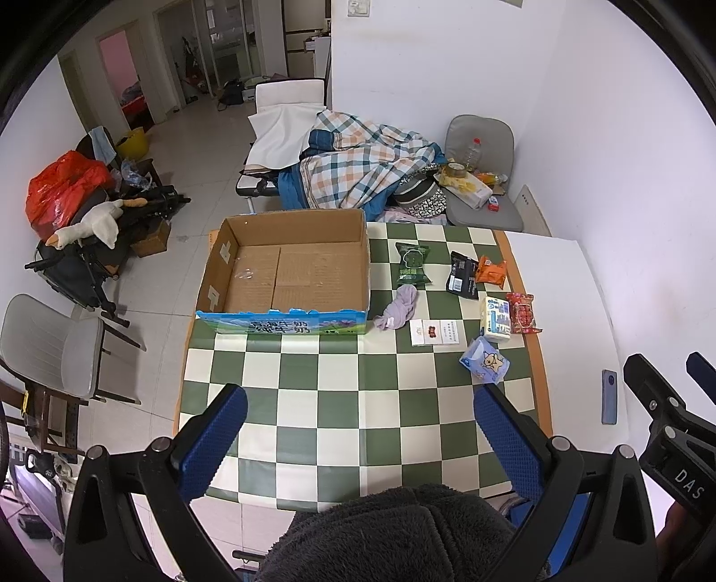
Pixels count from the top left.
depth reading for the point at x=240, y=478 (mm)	437
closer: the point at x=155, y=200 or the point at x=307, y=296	point at x=307, y=296
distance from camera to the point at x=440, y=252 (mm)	682
